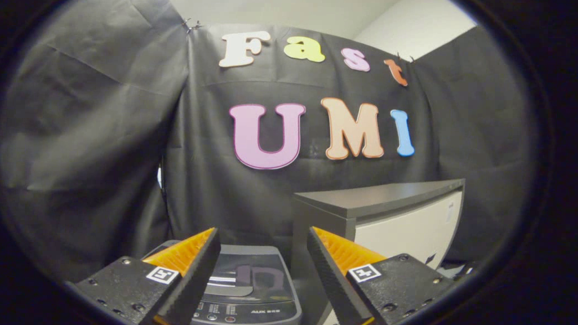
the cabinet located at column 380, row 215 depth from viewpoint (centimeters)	22.4
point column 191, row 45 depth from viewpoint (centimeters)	65.2
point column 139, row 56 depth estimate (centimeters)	39.2
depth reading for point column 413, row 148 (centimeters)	86.8
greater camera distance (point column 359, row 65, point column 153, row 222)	point column 359, row 65
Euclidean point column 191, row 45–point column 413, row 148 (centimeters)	138.1
